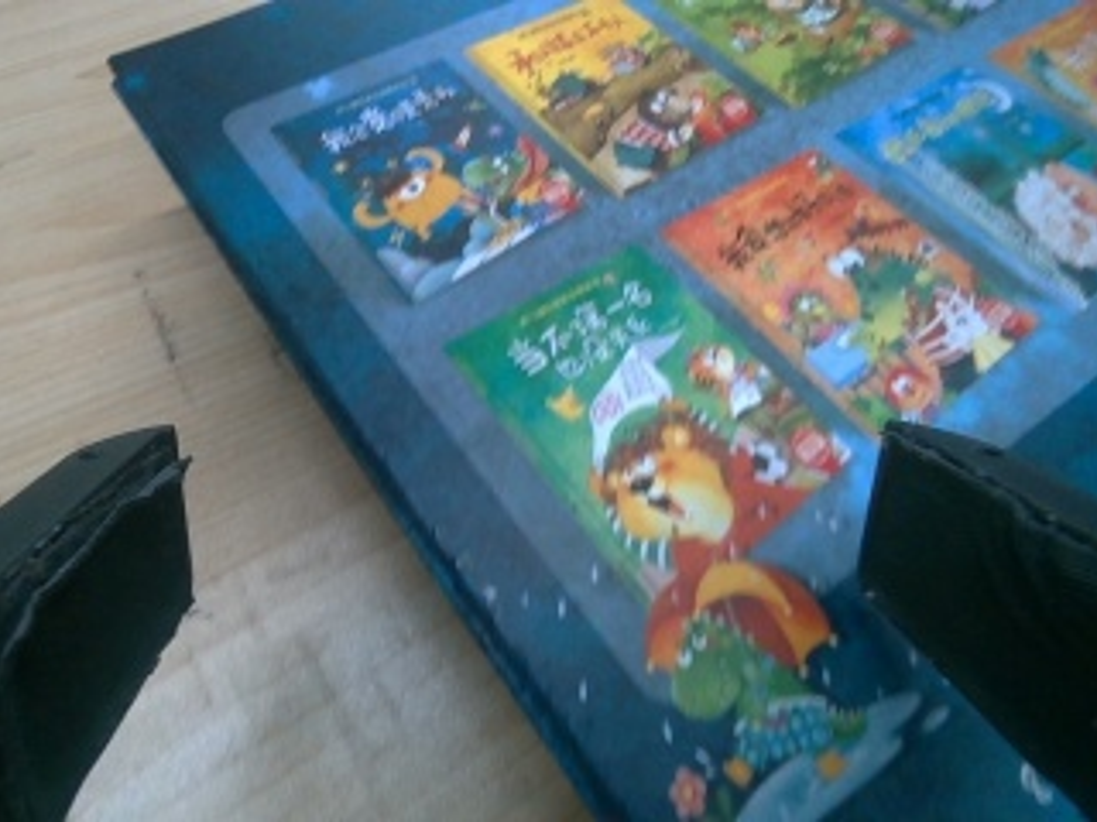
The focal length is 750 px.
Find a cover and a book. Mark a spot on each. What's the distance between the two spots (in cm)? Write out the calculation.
Cover: at (872, 303), depth ≈ 12.6 cm
Book: at (443, 183), depth ≈ 13.9 cm
Difference in the image plane ≈ 7.7 cm
Depth difference = 13.9 − 12.6 = 1.3 cm
Total distance = √(difference in the image plane² + depth difference²) = √(7.7² + 1.3²) = 7.8 cm
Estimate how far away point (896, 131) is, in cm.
14.7
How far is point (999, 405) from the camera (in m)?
0.12
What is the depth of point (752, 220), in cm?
13.5
